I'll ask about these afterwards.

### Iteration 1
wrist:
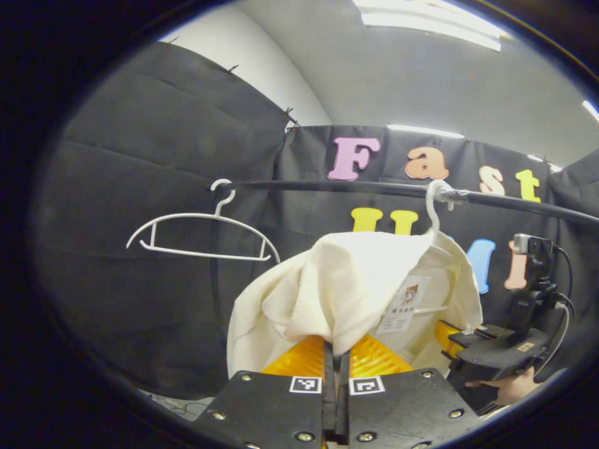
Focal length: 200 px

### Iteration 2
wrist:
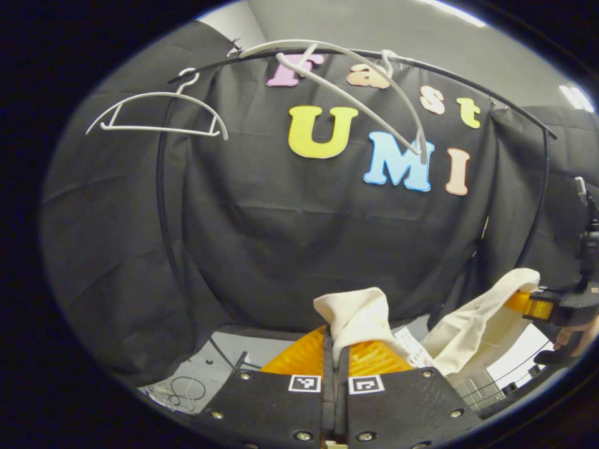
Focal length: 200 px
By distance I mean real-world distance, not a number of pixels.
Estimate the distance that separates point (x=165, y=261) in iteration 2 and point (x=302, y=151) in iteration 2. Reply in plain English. It comes to 984 mm.
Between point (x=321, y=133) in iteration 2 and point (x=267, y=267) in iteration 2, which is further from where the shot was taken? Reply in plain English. Point (x=267, y=267) in iteration 2 is deeper.
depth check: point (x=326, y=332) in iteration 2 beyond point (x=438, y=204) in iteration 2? no
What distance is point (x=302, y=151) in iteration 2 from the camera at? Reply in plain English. It's roughly 972 mm from the lens.
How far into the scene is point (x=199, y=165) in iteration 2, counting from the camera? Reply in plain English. It's about 976 mm away.
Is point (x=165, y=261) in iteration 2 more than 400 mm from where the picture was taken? yes
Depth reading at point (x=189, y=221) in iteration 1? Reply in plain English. 868 mm.
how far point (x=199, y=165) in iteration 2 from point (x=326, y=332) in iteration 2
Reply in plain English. Looks like 1138 mm.
